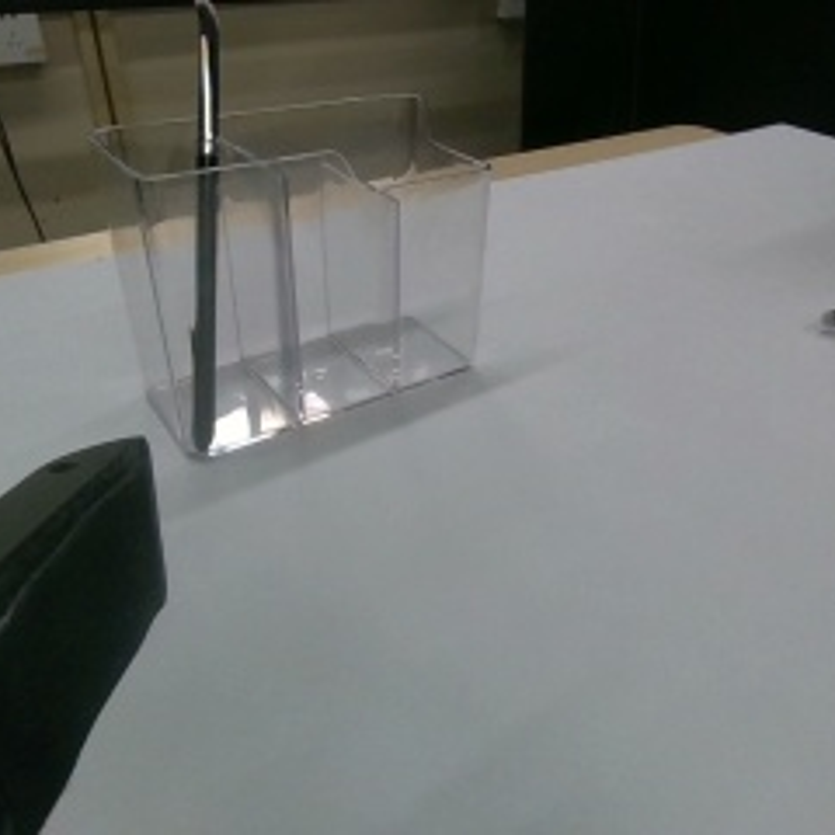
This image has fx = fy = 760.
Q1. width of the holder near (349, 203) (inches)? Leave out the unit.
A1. 5.1

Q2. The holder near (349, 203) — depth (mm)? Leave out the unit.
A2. 247

